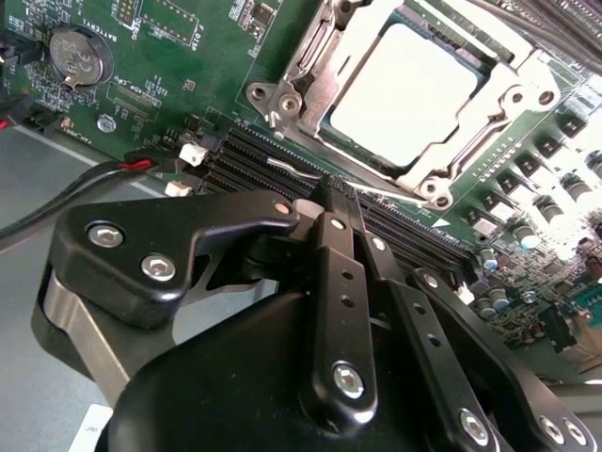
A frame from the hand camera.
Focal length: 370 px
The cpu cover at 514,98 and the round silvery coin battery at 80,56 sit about 163 millimetres from each other.
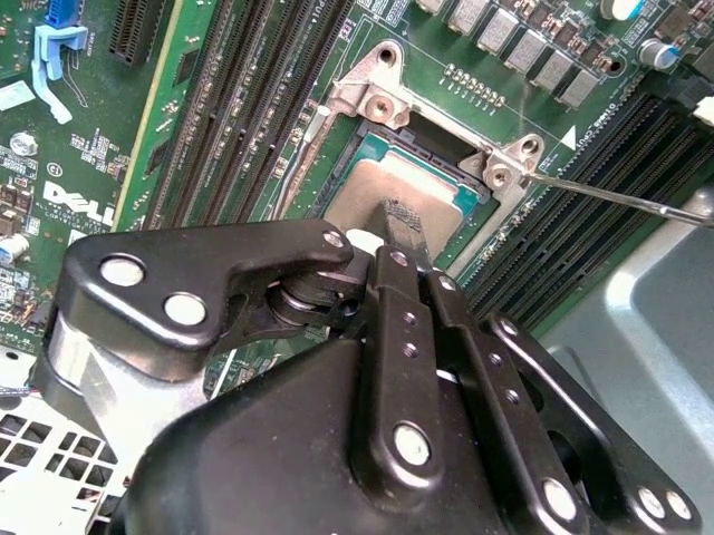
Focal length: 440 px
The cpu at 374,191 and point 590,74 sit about 73 millimetres from each other.
